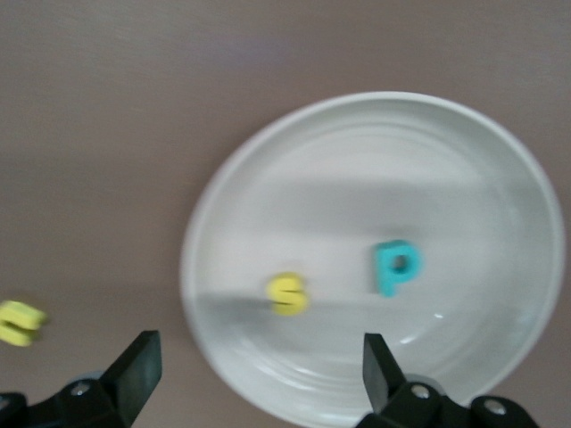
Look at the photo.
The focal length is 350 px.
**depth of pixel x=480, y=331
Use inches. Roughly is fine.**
It's roughly 8 inches from the lens.

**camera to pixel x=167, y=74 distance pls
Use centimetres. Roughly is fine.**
17 centimetres.

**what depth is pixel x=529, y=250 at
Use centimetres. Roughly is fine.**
Roughly 19 centimetres.

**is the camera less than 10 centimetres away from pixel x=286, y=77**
No.

